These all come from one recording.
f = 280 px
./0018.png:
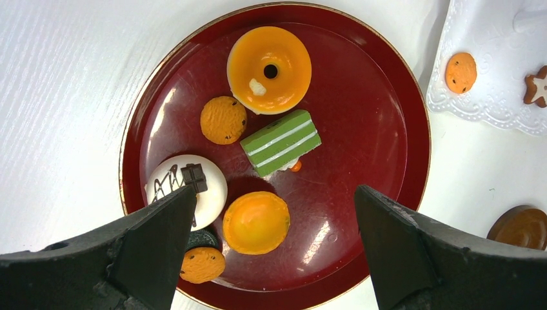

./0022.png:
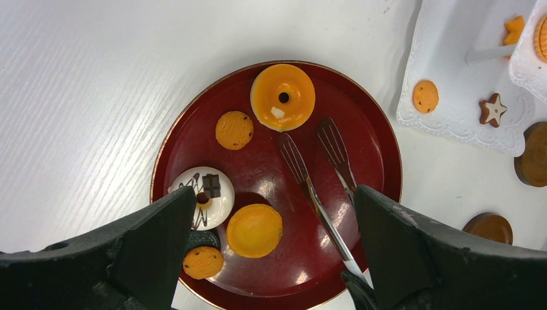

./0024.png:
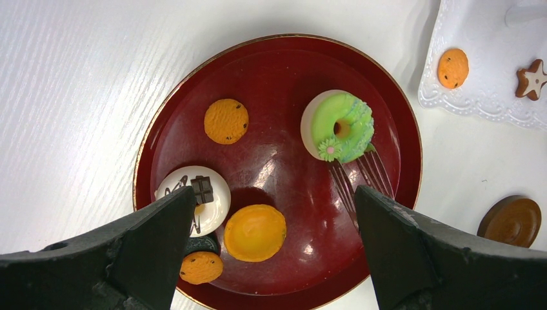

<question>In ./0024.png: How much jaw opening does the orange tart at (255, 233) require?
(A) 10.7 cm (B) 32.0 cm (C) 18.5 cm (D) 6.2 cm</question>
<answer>D</answer>
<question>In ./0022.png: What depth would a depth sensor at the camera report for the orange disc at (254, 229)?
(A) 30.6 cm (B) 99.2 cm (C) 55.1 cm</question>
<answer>A</answer>
